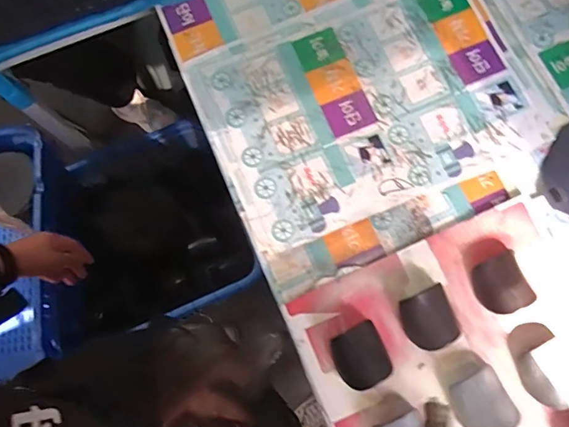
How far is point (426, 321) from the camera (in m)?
0.672
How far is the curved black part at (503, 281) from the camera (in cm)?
71.2
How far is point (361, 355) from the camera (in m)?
0.667
